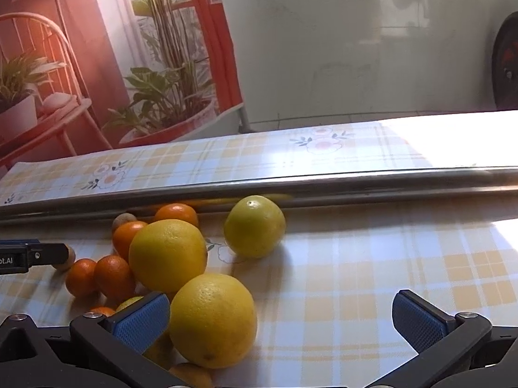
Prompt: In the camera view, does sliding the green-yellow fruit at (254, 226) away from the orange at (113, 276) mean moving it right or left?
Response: right

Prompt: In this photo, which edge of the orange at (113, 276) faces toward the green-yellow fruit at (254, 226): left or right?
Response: right

